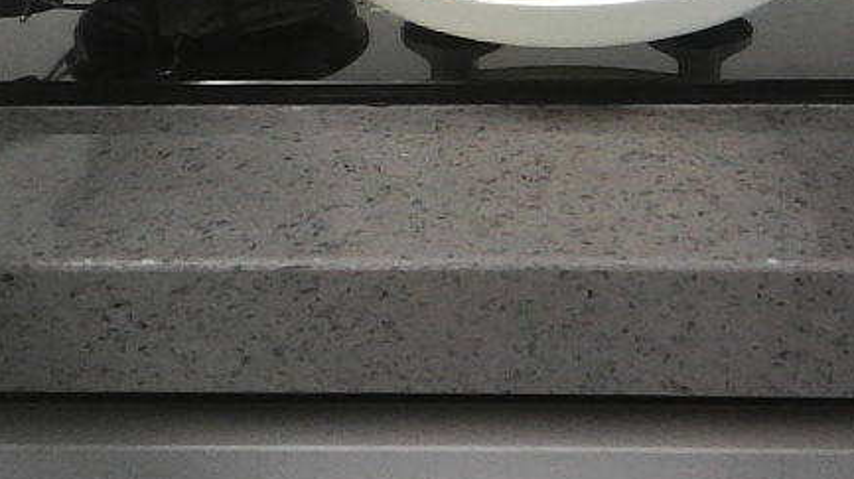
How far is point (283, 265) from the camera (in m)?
0.23
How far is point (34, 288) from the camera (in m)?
0.24
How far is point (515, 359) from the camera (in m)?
0.24
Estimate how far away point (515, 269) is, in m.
0.23
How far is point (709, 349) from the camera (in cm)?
24.0
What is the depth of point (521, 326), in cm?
23.9
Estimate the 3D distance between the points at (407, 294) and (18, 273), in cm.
9.4
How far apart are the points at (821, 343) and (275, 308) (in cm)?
13.4
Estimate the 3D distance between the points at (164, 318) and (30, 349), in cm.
3.6
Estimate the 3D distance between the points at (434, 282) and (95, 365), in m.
0.09
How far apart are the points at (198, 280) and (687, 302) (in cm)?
11.8
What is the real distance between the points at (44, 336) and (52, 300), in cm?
1.1
